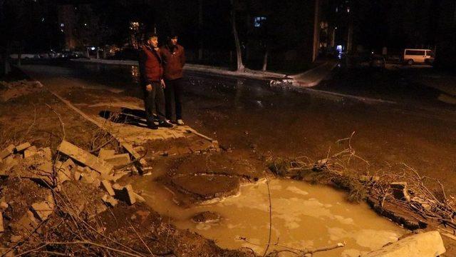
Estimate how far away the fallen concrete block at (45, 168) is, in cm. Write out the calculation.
Edges: (36, 167), (52, 167)
Physical size: about 19.3 cm
Apparent size = 52 - 36 = 16 px
Focal length: about 370 px
Depth = focal length * physical size / apparent size = 370 * 19.3 / 16 = 446.3 cm
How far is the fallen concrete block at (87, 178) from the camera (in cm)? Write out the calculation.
Edges: (80, 176), (95, 181)
Physical size: about 18.4 cm
Apparent size = sqrt((95 - 80)^2 + (181 - 176)^2) = 16 px
Depth = focal length * physical size / apparent size = 370 * 18.4 / 16 = 425.5 cm
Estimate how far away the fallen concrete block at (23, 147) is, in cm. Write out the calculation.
Edges: (15, 150), (29, 142)
Physical size: about 22.0 cm
Apparent size = sqrt((29 - 15)^2 + (150 - 142)^2) = 16 px
Depth = focal length * physical size / apparent size = 370 * 22.0 / 16 = 508.8 cm
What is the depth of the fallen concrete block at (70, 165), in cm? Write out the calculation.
Edges: (63, 167), (72, 159)
Physical size: about 14.9 cm
Apparent size = sqrt((72 - 63)^2 + (167 - 159)^2) = 12 px
Depth = focal length * physical size / apparent size = 370 * 14.9 / 12 = 459.4 cm
